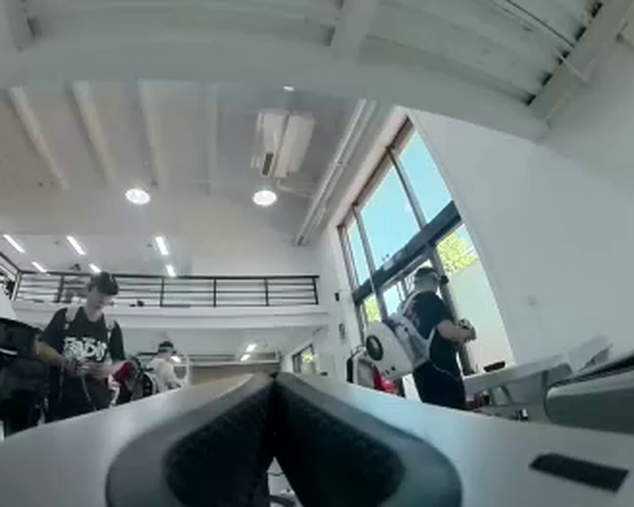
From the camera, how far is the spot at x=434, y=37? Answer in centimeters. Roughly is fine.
~154 centimeters
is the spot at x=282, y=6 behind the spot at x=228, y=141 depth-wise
no
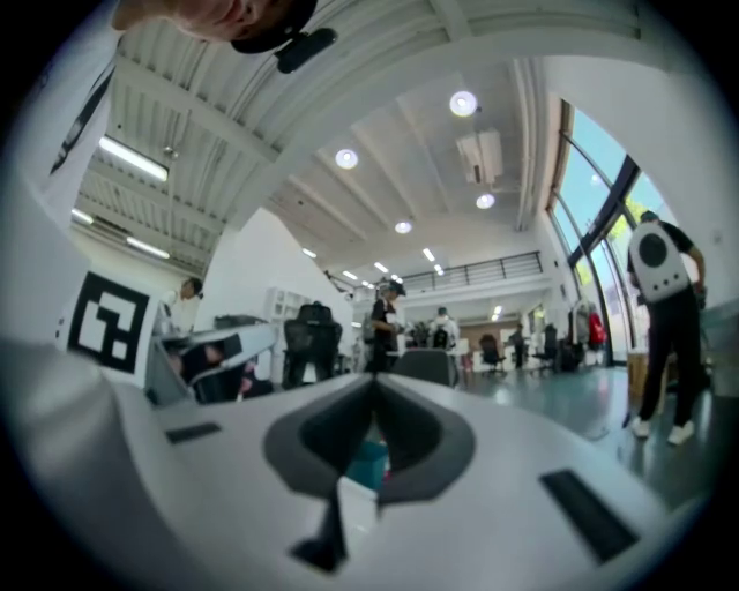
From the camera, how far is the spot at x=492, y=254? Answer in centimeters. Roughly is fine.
~496 centimeters
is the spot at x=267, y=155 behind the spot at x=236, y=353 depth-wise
yes
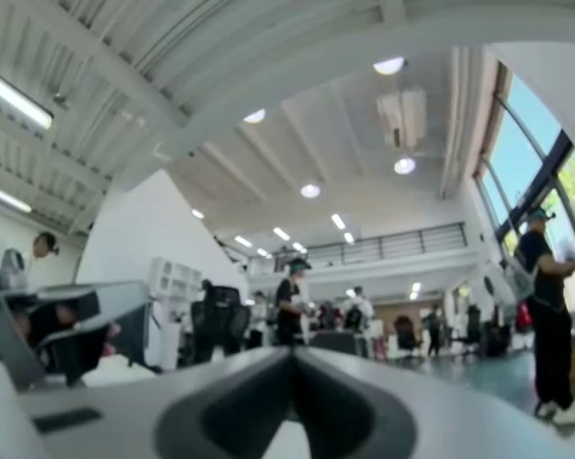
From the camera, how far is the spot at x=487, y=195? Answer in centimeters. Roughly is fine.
~404 centimeters
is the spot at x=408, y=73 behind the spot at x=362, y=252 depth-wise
no
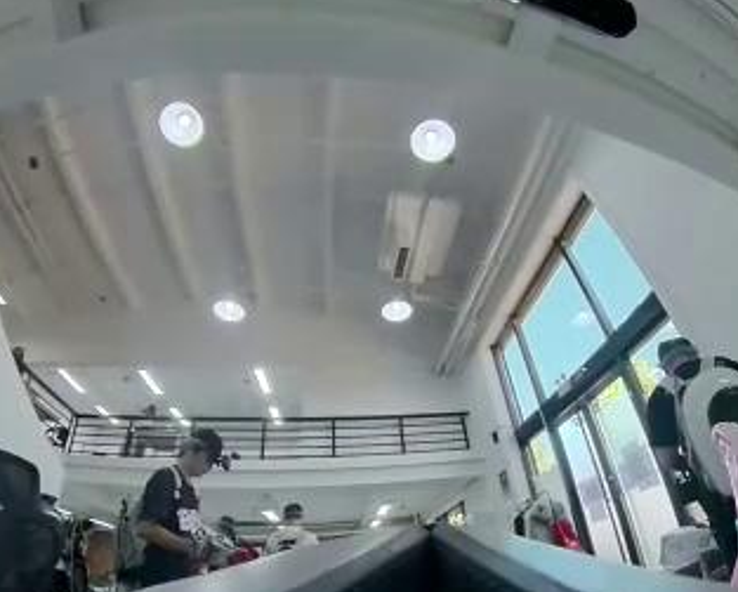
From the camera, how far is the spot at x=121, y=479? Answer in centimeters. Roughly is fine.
~483 centimeters
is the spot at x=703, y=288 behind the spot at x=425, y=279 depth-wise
no
